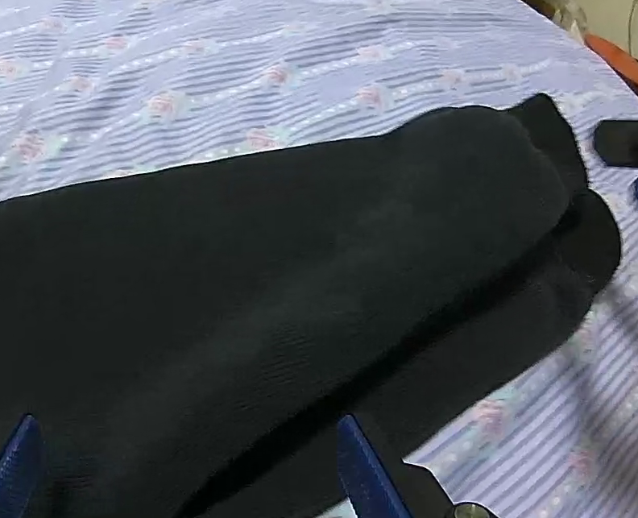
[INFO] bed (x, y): 195,24
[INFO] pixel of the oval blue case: oval blue case not visible
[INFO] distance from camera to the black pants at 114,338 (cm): 15.3
